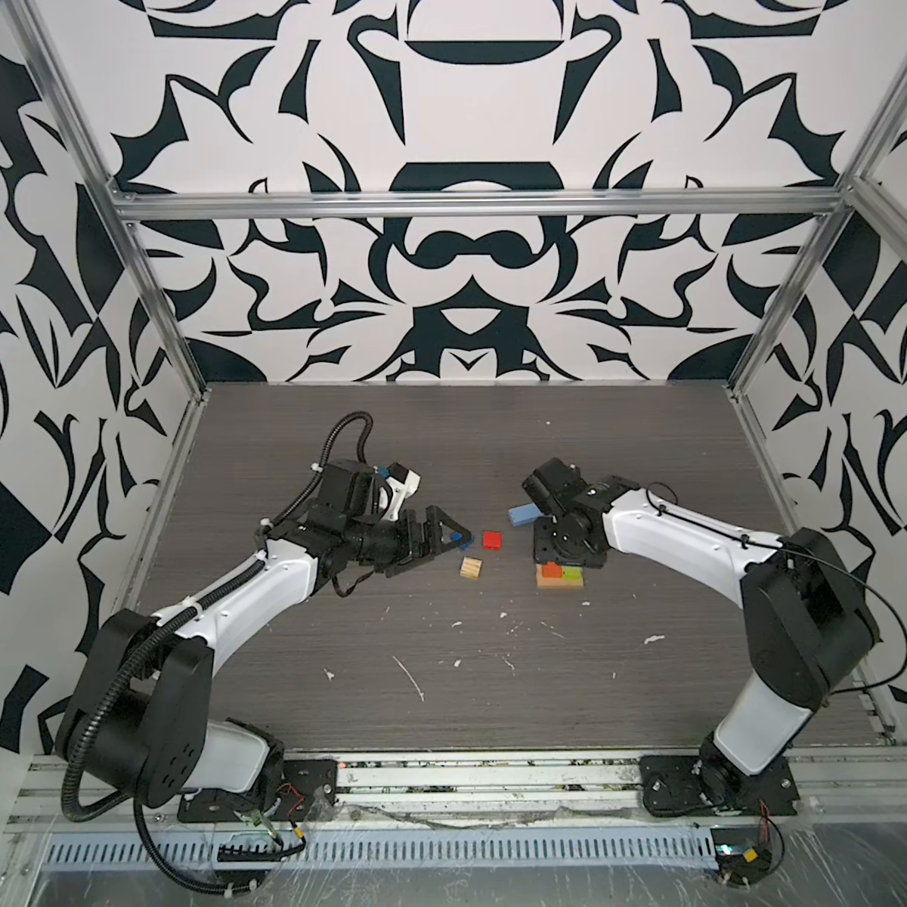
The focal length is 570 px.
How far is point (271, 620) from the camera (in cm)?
57.4
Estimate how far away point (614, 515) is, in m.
0.630
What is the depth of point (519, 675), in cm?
85.3
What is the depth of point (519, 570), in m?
0.958
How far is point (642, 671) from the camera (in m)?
0.862
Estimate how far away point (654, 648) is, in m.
0.882
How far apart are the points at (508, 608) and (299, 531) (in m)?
0.409
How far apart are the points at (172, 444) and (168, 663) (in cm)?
86.8
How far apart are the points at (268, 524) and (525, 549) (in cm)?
47.0
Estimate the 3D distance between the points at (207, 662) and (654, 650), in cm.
67.9
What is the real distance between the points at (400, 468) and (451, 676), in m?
0.323
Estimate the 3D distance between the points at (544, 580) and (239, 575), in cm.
54.5
